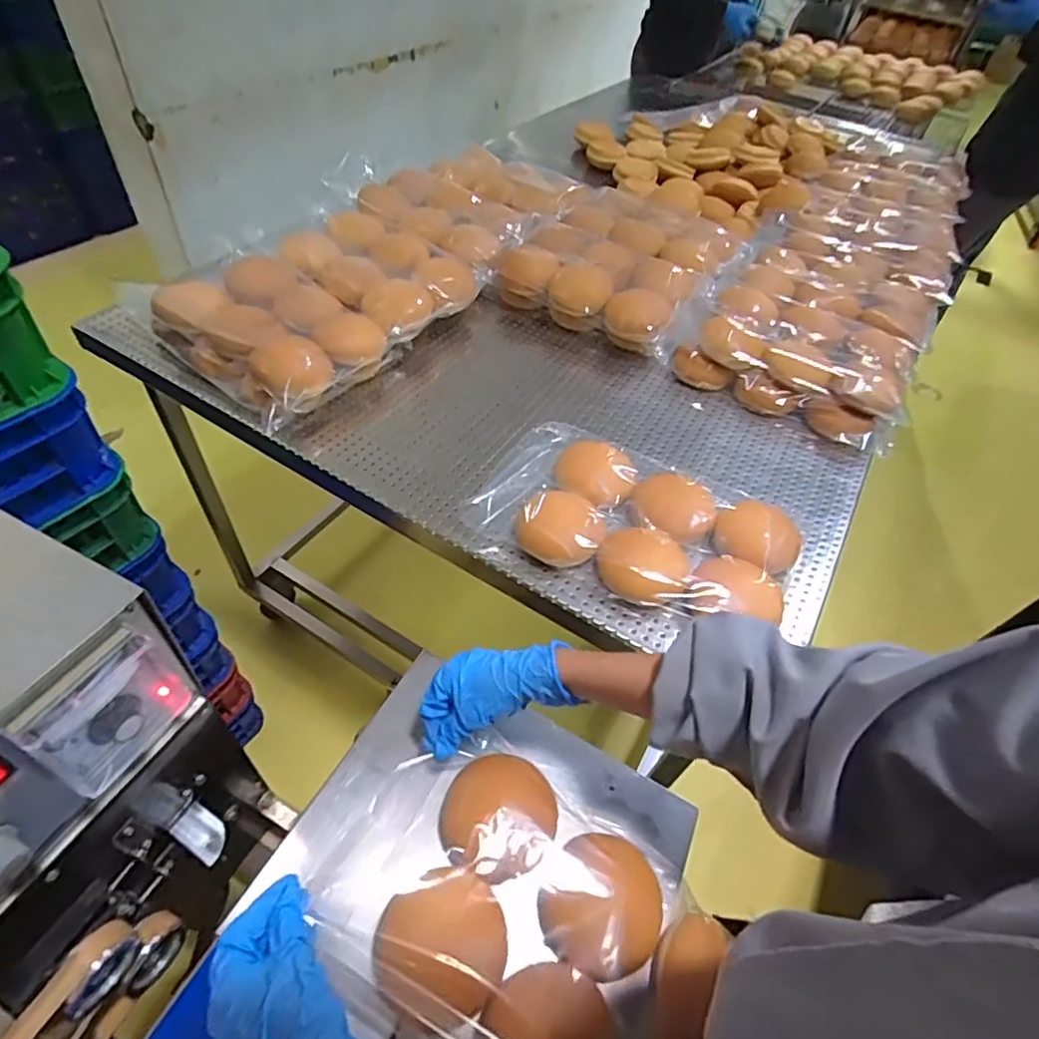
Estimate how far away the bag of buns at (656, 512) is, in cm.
68.9
